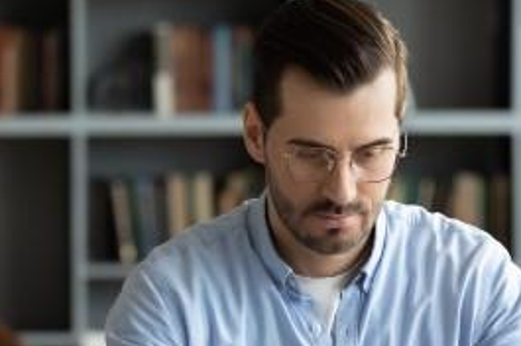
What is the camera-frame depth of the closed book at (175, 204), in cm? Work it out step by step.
Edges: (175, 172), (178, 233)
Actual size parallel to the image plane ~ 16.7 cm
Apparent size = sqrt((178 - 175)**2 + (233 - 172)**2) = 61 px
Focal length ~ 2020 px
Depth = focal length * actual size / apparent size = 2020 * 16.7 / 61 = 553.0 cm
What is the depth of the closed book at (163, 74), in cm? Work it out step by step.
Edges: (161, 22), (164, 116)
Actual size parallel to the image plane ~ 25.2 cm
Apparent size = sqrt((164 - 161)**2 + (116 - 22)**2) = 94 px
Depth = focal length * actual size / apparent size = 2020 * 25.2 / 94 = 541.5 cm
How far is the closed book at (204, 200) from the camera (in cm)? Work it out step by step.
Edges: (201, 171), (203, 222)
Actual size parallel to the image plane ~ 13.8 cm
Apparent size = sqrt((203 - 201)**2 + (222 - 171)**2) = 51 px
Depth = focal length * actual size / apparent size = 2020 * 13.8 / 51 = 546.6 cm
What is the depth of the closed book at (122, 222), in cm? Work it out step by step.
Edges: (118, 179), (128, 265)
Actual size parallel to the image plane ~ 23.5 cm
Apparent size = sqrt((128 - 118)**2 + (265 - 179)**2) = 87 px
Depth = focal length * actual size / apparent size = 2020 * 23.5 / 87 = 545.6 cm
